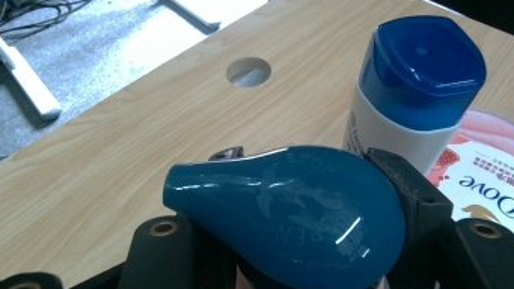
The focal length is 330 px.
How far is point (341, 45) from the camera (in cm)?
38.0
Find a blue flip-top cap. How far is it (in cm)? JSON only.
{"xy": [421, 79], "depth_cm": 10.7}
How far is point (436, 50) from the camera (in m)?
0.111
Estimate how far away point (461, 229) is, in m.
0.071
